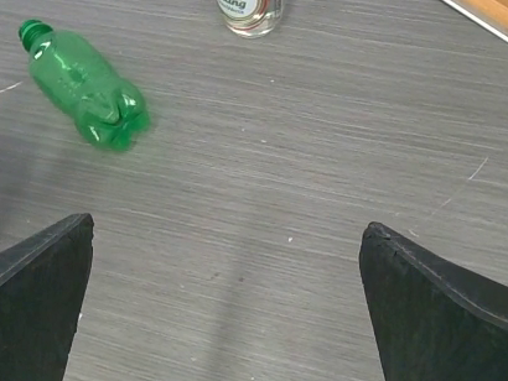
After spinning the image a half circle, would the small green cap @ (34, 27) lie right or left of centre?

right

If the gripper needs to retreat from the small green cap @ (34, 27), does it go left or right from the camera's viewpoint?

right

